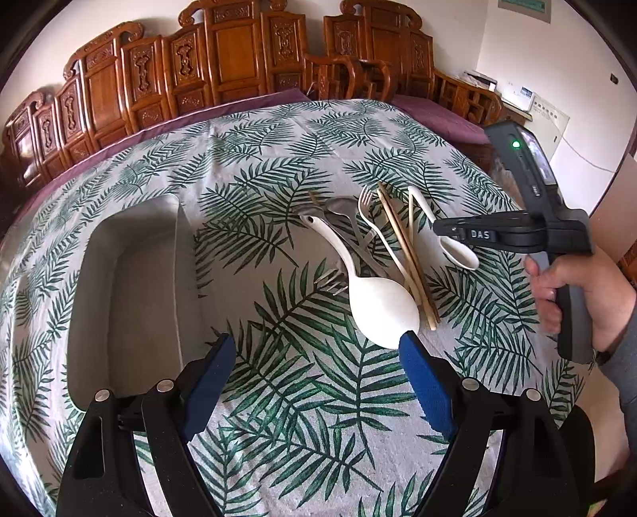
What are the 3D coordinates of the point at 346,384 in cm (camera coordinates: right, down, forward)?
(2.1, 8.6, 17.0)

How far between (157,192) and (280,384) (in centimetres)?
32.8

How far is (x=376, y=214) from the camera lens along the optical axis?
0.279m

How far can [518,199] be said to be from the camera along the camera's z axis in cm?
123.0

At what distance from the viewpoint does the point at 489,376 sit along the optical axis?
168 mm

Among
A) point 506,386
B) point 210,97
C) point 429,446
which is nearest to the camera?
point 429,446

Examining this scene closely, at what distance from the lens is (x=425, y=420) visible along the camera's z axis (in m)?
0.151

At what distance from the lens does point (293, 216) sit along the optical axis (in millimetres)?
271

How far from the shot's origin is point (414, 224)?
273 millimetres

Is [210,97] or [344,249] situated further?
[210,97]

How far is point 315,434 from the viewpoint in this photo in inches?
5.77

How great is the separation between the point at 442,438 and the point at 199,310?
232 millimetres

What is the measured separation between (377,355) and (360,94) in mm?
765

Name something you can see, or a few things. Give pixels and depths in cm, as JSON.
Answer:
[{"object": "grey tray", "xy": [127, 278], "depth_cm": 20.7}, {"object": "big glossy ladle-shaped spoon", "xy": [378, 306], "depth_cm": 16.7}]

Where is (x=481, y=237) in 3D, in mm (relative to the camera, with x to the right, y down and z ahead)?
(128, -26, 160)

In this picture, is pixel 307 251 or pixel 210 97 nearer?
pixel 307 251

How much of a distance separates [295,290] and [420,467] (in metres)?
0.186

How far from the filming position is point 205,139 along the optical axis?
40.6 centimetres
